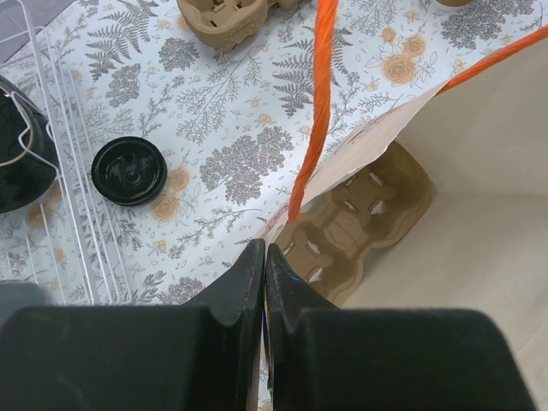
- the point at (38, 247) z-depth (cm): 45
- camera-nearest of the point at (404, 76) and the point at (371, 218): point at (371, 218)
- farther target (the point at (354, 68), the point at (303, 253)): point at (354, 68)
